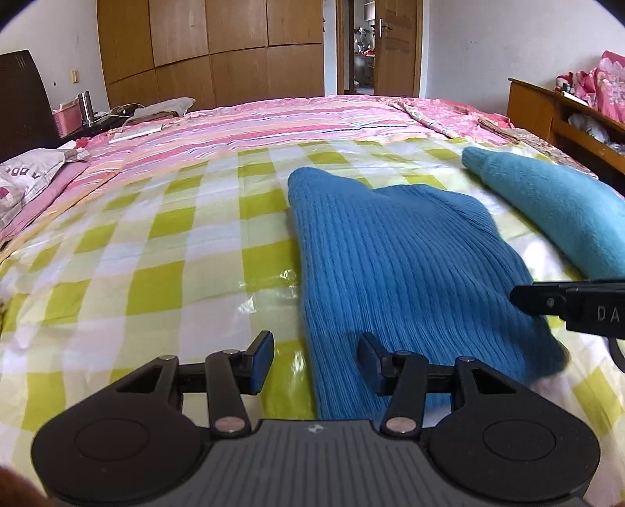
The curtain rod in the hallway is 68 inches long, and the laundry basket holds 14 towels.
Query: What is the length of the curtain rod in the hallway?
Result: The curtain rod in the hallway is 68 inches long.
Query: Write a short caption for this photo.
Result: Gripper facing folded knitwear on a bed
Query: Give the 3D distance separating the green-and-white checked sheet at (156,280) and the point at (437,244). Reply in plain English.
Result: It comes to 24.0 cm.
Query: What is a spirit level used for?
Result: A spirit level is used to check whether a surface is perfectly horizontal or vertical.
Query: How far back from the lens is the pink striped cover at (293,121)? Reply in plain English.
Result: Approximately 69.8 cm.
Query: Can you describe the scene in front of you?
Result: I'm looking across a bed spread with a checked sheet and a pink striped cover, with a blue ribbed knit item lying in front of my gripper and a fluffy teal item to the right. Wooden cabinet panels and an open wooden door are in the background. A wooden piece of furniture with a pink bag on it stands on the right.
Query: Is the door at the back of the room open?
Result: Yes, the door at the back is open.
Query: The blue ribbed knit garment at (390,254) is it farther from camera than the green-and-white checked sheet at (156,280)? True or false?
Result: False.
